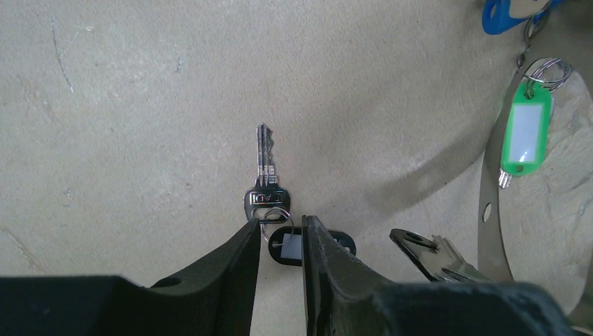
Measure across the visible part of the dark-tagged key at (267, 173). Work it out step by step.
Real size ≈ 5.1 cm
Edge pixels: (267, 127), (267, 223)
Size in the image = 223 - 127 = 96 px
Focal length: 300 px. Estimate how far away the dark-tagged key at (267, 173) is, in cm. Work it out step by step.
Distance = focal length · real size / size in the image = 300 · 5.1 / 96 = 15.9 cm
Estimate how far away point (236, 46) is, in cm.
14.8
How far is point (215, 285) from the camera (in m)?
0.07
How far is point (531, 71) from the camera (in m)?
0.15
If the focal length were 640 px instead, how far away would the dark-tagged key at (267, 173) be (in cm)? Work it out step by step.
Distance = focal length · real size / size in the image = 640 · 5.1 / 96 = 34.0 cm
